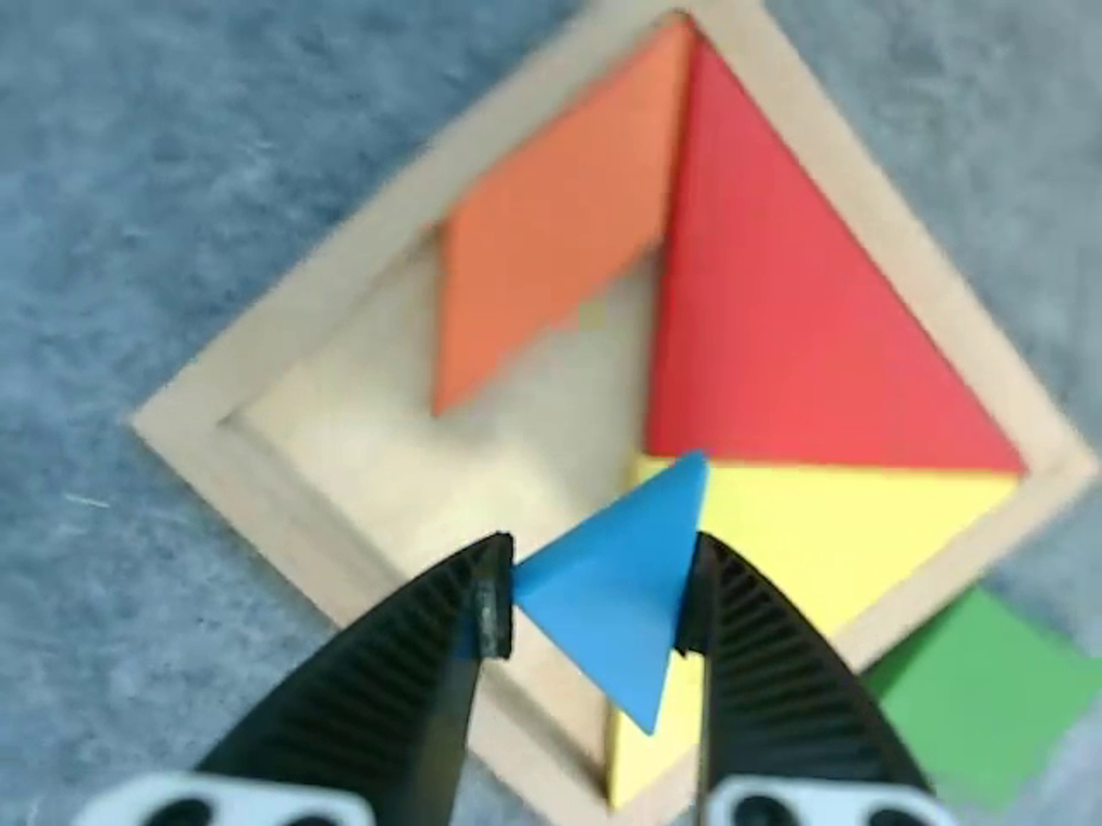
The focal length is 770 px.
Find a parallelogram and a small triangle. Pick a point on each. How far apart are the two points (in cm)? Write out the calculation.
Parallelogram: pixel (543, 226), depth ≈ 12.6 cm
Small triangle: pixel (612, 610), depth ≈ 11.2 cm
Gap across the image ≈ 6.0 cm
Depth gap = 12.6 − 11.2 = 1.4 cm
Straight-line distance = √(gap across the image² + depth gap²) = √(6.0² + 1.4²) = 6.2 cm
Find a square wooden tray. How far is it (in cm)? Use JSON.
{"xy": [364, 439], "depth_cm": 13.8}
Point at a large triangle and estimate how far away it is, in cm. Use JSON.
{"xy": [775, 329], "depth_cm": 13.1}
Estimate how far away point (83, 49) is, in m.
0.125
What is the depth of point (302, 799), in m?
0.072
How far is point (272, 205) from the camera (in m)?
0.131
